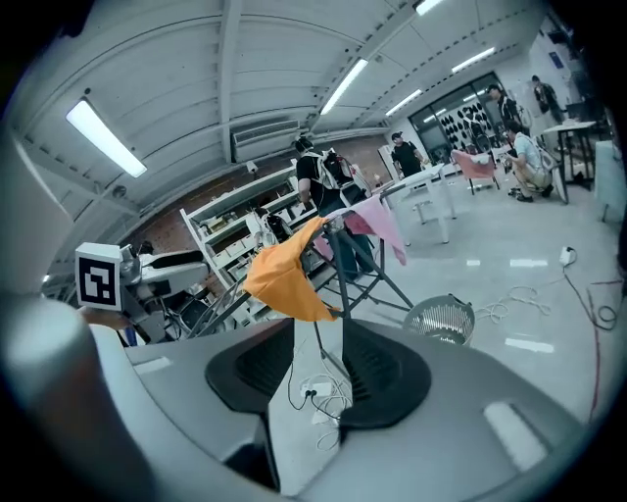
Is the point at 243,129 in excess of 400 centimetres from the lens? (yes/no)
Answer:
no
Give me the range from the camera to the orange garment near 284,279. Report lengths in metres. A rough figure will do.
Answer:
The depth is 0.42 metres.
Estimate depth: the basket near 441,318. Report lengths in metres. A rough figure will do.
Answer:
I'd say 0.64 metres.
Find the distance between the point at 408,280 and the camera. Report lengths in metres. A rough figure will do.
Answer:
1.27 metres from the camera.
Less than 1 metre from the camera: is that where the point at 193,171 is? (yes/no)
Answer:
no
